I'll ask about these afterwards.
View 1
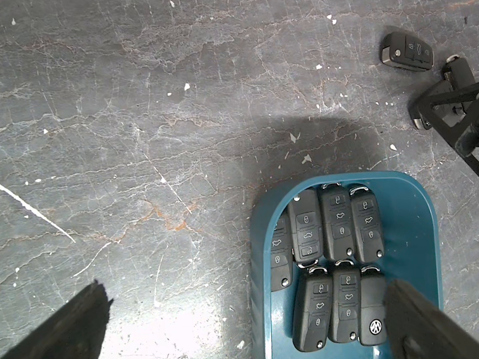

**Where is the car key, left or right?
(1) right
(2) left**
1

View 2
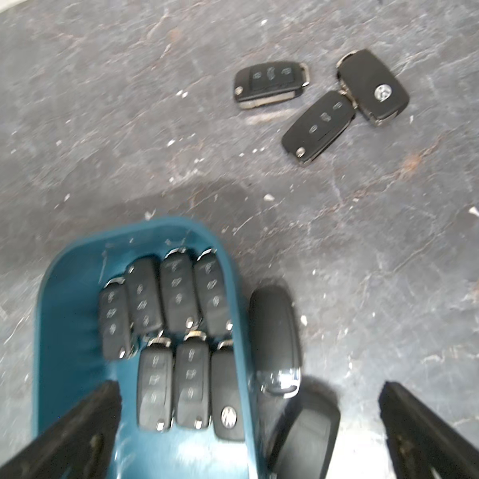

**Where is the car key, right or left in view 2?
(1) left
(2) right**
2

